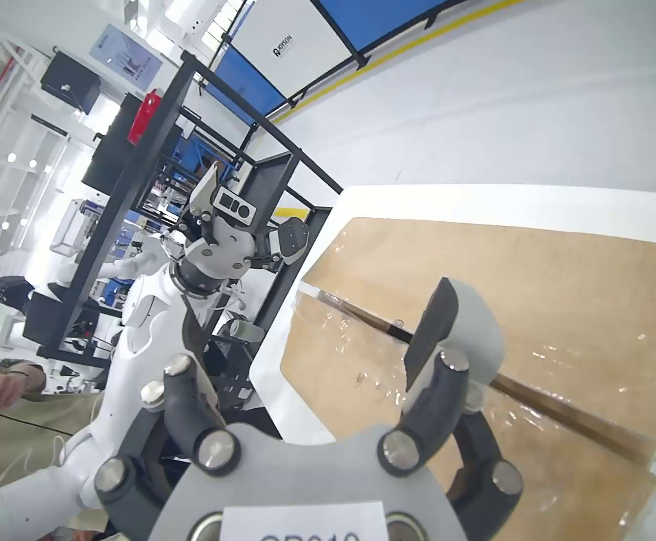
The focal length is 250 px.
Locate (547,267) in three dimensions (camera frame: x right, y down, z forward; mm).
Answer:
(156, -3, 158)

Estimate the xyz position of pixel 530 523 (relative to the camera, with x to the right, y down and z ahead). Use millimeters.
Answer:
(119, 139, 119)

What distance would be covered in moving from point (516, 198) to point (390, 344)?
0.31 m

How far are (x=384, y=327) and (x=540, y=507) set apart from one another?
0.15 meters

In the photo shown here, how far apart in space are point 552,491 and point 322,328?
0.22 metres

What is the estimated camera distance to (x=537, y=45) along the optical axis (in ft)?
3.56

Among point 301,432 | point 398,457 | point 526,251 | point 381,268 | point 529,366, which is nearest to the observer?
point 398,457

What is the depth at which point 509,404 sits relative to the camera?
0.14 meters

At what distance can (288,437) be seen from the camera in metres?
0.46

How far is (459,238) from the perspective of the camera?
215mm

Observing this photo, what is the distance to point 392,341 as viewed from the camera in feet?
0.70

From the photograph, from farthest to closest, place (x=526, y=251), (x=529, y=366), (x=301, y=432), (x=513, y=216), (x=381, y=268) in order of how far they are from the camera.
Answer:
(x=301, y=432) → (x=513, y=216) → (x=381, y=268) → (x=526, y=251) → (x=529, y=366)

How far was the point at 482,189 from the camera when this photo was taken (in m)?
0.39

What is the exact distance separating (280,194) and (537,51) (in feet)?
5.08

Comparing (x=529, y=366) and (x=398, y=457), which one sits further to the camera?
(x=529, y=366)

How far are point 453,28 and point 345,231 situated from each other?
2.35 metres

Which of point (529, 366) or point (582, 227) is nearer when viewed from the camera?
point (529, 366)

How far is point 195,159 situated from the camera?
9.792ft

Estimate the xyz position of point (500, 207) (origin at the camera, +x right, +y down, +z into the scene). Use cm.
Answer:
(27.5, -9.5, 35.7)

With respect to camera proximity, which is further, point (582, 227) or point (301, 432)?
point (301, 432)

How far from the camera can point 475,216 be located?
15.05 inches

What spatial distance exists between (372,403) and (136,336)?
12.21 inches

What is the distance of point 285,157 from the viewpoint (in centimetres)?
77.4
